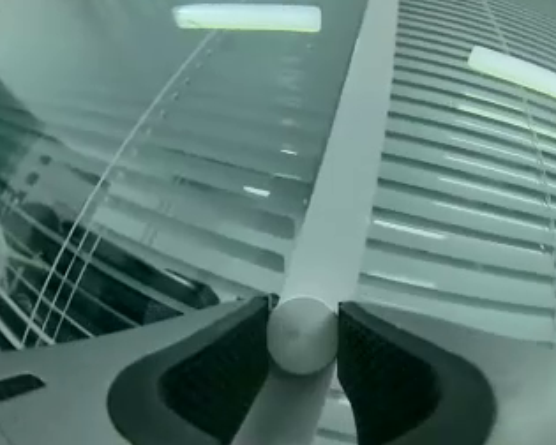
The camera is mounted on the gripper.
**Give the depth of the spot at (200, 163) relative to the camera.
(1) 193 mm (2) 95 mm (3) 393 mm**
(1)

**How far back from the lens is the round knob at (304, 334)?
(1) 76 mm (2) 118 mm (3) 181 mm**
(2)

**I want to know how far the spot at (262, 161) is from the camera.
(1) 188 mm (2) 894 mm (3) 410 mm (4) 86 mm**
(1)

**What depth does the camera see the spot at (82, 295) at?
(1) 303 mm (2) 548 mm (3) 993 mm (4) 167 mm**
(4)

